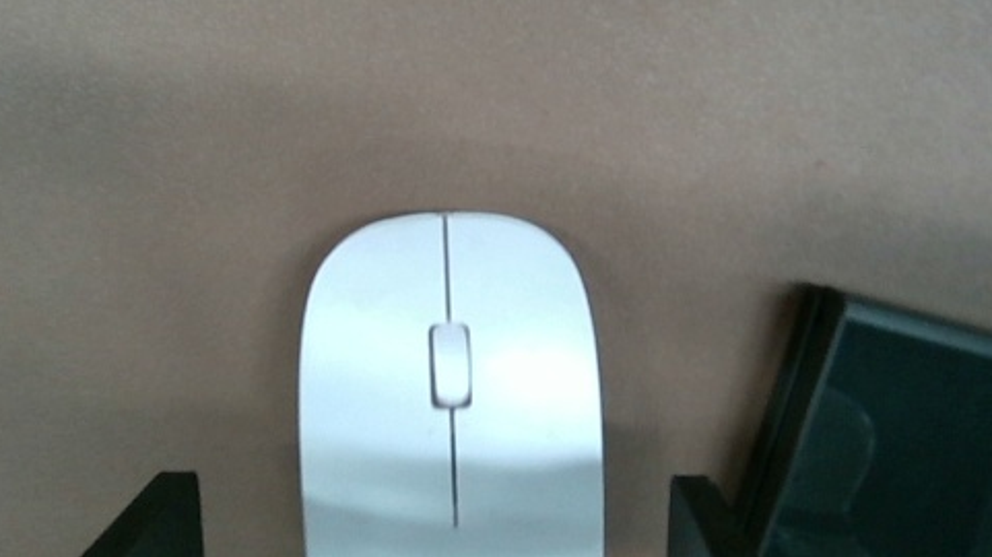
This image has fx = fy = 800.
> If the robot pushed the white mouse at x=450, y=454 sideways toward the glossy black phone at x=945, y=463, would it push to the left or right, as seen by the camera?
right
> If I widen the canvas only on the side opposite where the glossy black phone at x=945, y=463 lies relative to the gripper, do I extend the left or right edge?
left
